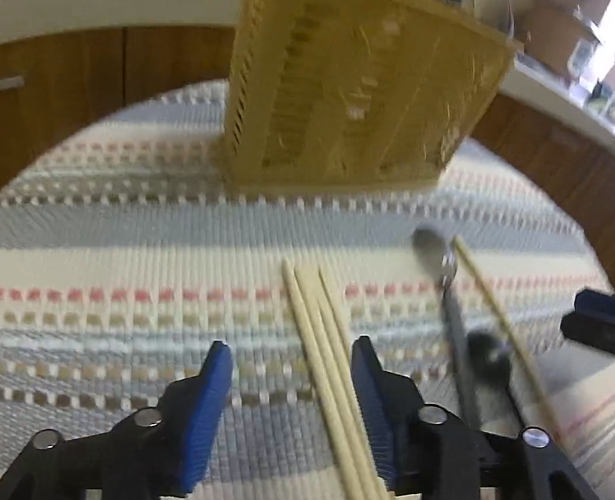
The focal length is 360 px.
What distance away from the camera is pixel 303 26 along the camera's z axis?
14.8 cm

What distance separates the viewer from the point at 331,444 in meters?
0.150

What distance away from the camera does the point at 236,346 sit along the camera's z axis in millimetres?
168

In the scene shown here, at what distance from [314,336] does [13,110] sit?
1.205 feet

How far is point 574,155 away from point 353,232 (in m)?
0.770

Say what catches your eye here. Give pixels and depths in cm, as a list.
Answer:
- striped woven mat [92,283]: 16.5 cm
- tan slatted utensil holder [345,80]: 18.1 cm

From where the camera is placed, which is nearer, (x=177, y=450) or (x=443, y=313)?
(x=177, y=450)

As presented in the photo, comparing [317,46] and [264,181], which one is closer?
[317,46]

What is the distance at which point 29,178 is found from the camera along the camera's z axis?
19.1cm

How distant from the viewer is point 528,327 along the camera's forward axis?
0.753ft

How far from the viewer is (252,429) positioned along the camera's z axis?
5.74 inches

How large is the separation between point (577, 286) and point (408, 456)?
331 millimetres

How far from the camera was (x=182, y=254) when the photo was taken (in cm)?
19.2

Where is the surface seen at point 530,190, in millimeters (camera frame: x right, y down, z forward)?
(267, -73, 361)

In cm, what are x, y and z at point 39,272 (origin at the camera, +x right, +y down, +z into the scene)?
(-15.0, 1.2, 15.7)

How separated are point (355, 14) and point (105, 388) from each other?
0.704 ft

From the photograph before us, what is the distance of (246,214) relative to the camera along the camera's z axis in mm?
221

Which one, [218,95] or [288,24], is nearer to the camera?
[288,24]
